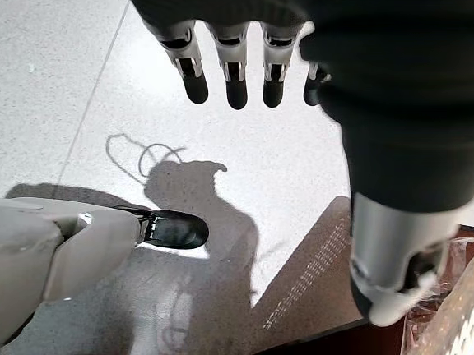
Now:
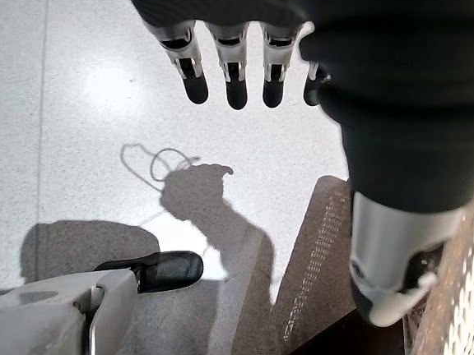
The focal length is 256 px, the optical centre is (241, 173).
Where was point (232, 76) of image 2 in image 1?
on the gripper
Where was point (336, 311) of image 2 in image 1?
[315, 328]
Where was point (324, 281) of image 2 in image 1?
[312, 296]
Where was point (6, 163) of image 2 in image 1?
[65, 84]
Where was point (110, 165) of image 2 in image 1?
[154, 118]
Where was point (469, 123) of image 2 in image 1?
on the gripper
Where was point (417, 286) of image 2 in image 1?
on the gripper
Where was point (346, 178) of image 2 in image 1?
hidden
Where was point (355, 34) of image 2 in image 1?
on the gripper
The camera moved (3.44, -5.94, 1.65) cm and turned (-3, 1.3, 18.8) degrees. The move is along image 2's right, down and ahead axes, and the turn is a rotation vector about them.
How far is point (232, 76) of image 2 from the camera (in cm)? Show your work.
Same point in image 1: it moves with the camera, so can't triangulate
Depth by eye: about 17.1 cm
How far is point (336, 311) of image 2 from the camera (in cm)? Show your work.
Same point in image 1: (315, 328)
Lens distortion: small
Corrected for the turn = (315, 328) rotated by (3, -1.3, -18.8) degrees = (349, 280)
Parallax in y = 280 - 311 = -31 px
Pixels from centre = 280 - 173 = 107 px
Depth = (focal length * move down - pixels from centre * move ahead) / parallax = (256 * (-5.94) - 107 * 1.65) / (-31) = (-1520.64 - 176.55) / (-31) = -1697.19 / (-31) = 54.7 cm
